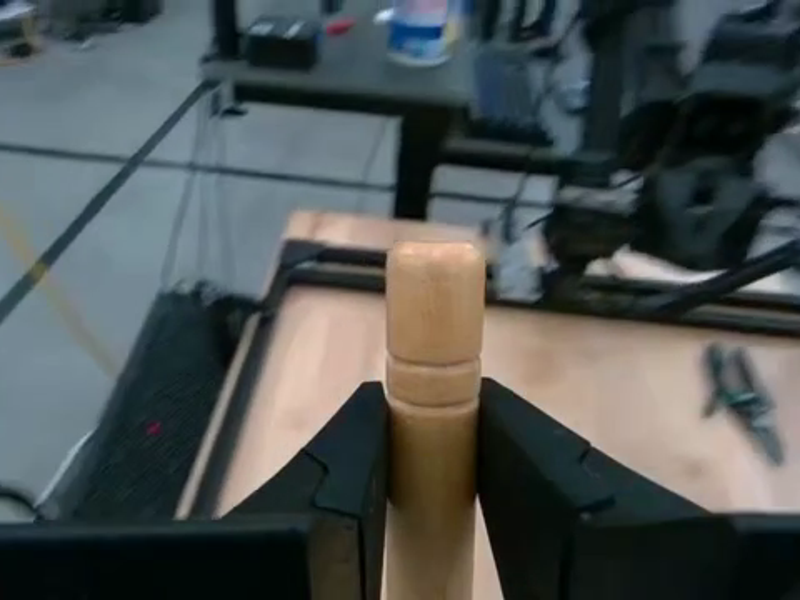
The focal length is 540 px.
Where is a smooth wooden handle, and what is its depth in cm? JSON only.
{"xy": [432, 392], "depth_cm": 8.6}
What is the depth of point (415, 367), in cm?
8.6
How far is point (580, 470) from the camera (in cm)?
6.7
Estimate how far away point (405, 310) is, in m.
0.084
